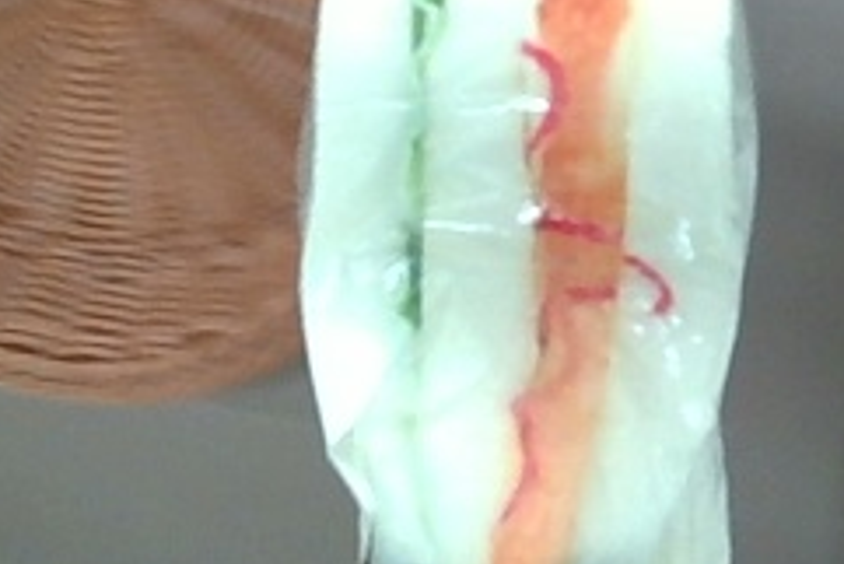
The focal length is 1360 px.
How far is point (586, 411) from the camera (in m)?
0.13
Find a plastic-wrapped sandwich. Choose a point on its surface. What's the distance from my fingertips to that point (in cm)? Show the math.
Where the fingertips would meet: pixel (514, 558), depth ≈ 16.3 cm
Plastic-wrapped sandwich: pixel (530, 113), depth ≈ 14.8 cm
Ahead = object depth - fingertip depth = 14.8 - 16.3 = -1.5 cm
Right of the fingertips ≈ 0.3 cm
Down from the fingertips ≈ -5.3 cm
Distance = √(ahead² + right² + down²) = √((-1.5)² + 0.3² + (-5.3)²) = 5.5 cm
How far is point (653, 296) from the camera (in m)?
0.14
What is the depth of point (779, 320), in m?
0.47
